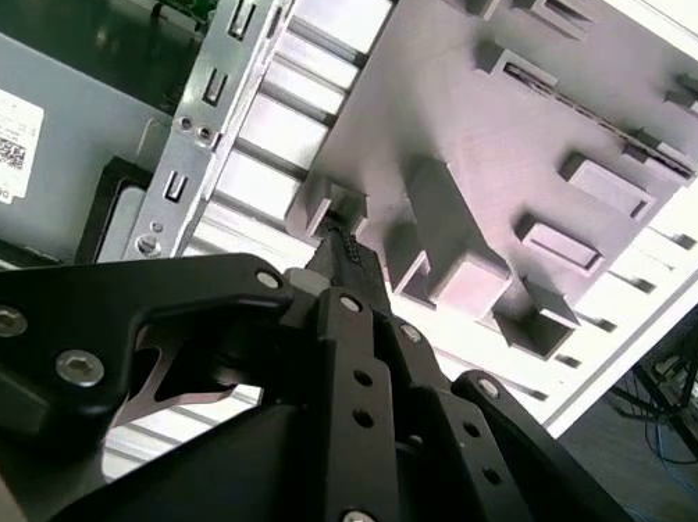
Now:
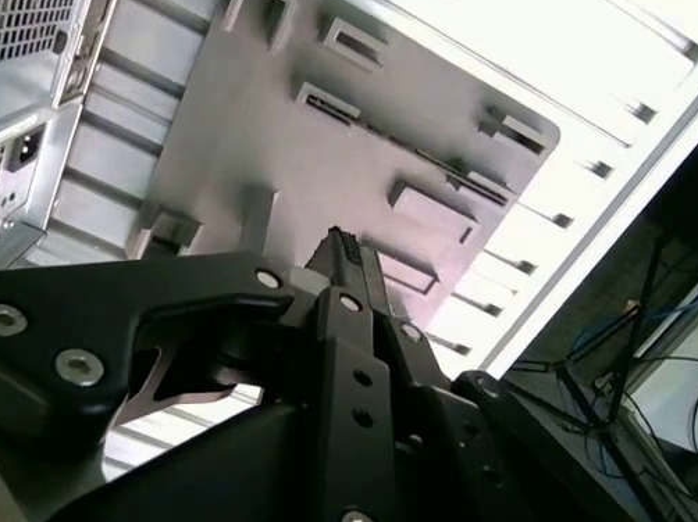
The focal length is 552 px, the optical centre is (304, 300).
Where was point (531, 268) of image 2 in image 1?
[692, 244]
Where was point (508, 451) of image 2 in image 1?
on the gripper
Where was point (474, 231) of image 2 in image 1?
[649, 204]
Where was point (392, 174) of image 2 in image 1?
[566, 146]
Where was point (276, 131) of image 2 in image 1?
[456, 101]
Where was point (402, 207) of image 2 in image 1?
[578, 180]
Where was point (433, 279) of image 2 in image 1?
[596, 254]
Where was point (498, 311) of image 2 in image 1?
[651, 288]
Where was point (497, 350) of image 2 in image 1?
[642, 328]
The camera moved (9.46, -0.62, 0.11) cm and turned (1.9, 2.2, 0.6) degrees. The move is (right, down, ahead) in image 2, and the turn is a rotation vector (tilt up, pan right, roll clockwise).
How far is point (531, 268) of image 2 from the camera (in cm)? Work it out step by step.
Match in image 1: (692, 244)
Lens distortion: small
Without the rotation = (692, 244) rotated by (-1.9, -2.2, -0.6) degrees = (660, 260)
Parallax in x = 660 − 531 = 129 px
Pixels from centre = 660 − 304 = 356 px
Depth = (focal length × move right − pixels from centre × move ahead) ÷ parallax = (552 × 9.46 − 356 × 0.11) ÷ 129 = (5221.92 − 39.16) ÷ 129 = 5182.76 ÷ 129 = 40.2 cm
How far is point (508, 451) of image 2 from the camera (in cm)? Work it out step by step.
Match in image 1: it moves with the camera, so can't triangulate
Depth ≈ 10.6 cm
